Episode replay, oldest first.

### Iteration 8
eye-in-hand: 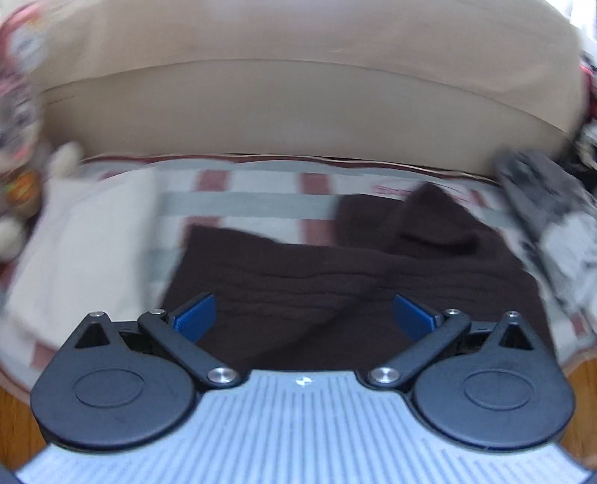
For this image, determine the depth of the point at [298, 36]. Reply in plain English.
About 39.9 centimetres.
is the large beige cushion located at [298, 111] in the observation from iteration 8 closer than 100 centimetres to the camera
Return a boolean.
True
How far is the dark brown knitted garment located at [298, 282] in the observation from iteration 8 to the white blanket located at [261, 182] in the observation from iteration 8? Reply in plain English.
Looks like 26.0 centimetres.

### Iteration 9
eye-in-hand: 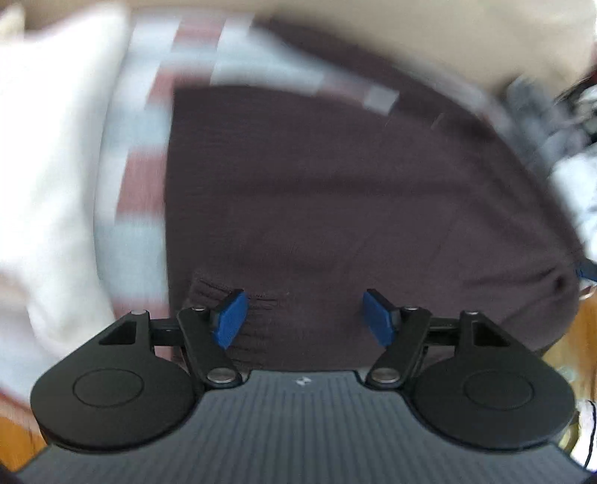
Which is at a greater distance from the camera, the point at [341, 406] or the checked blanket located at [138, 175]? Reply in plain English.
The checked blanket located at [138, 175] is further.
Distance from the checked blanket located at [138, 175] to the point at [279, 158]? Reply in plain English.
roughly 11.9 centimetres
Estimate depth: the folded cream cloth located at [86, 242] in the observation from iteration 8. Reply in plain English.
I'd estimate 32.6 centimetres.
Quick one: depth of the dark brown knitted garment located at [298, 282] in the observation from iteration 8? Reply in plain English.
Approximately 37.2 centimetres.
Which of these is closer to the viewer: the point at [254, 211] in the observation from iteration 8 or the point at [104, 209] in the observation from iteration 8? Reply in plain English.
The point at [104, 209] in the observation from iteration 8 sits closer.
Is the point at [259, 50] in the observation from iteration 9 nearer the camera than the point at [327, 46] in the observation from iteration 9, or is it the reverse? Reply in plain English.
The closer one is the point at [259, 50] in the observation from iteration 9.
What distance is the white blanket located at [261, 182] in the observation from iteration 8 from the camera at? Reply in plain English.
Maybe 55.0 centimetres.
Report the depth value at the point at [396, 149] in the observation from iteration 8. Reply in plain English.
Roughly 61.2 centimetres from the viewpoint.
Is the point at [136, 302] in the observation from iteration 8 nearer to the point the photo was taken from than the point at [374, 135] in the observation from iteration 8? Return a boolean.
True
